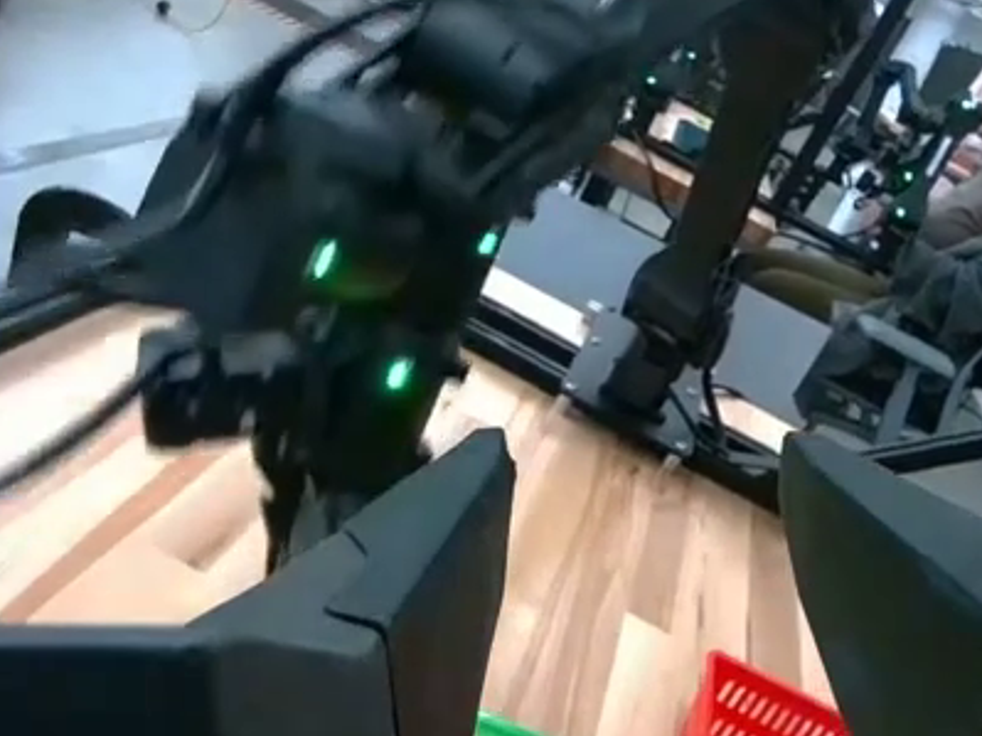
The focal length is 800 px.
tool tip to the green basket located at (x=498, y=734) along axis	16.7 cm.
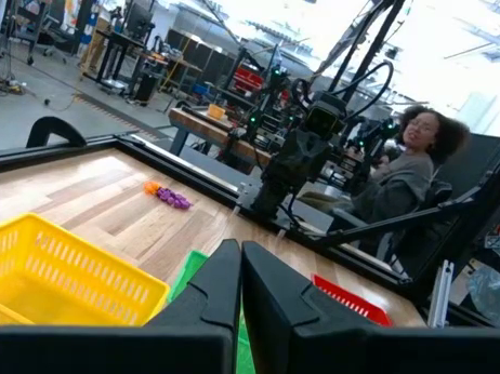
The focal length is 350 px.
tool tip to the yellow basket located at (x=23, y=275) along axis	18.3 cm.
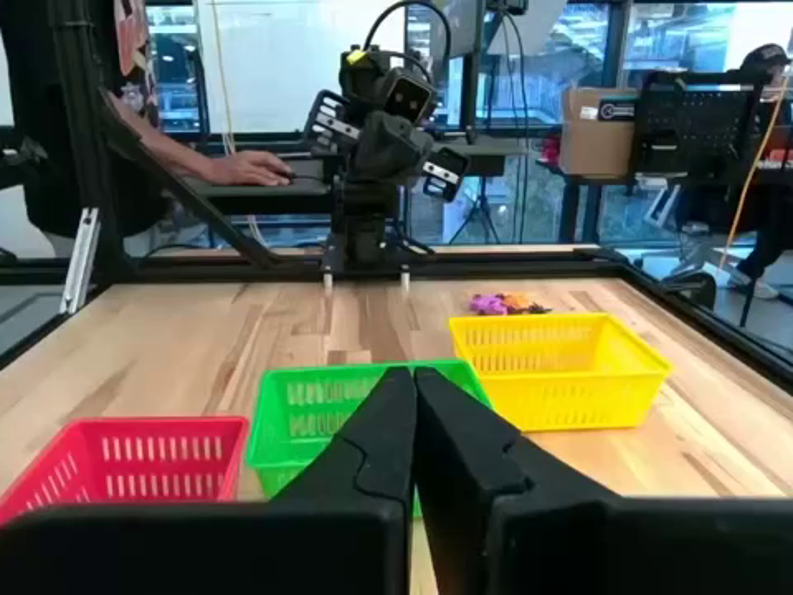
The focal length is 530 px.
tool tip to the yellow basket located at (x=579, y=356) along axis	34.7 cm.
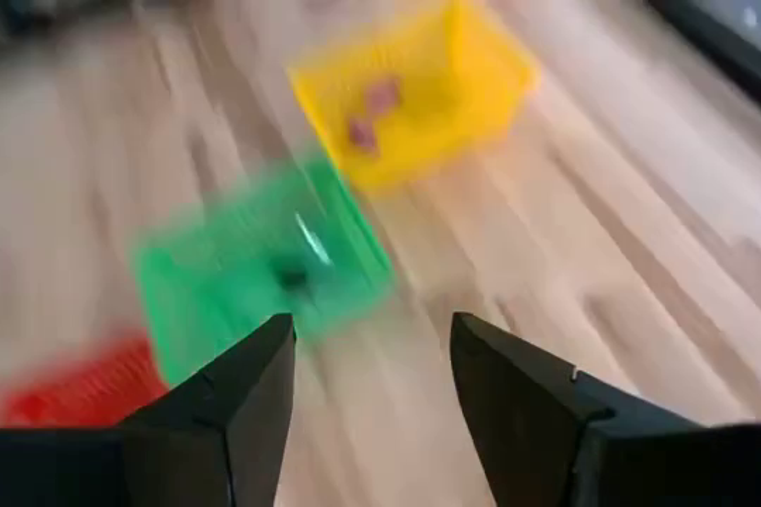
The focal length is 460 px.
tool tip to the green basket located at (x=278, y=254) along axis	24.0 cm.
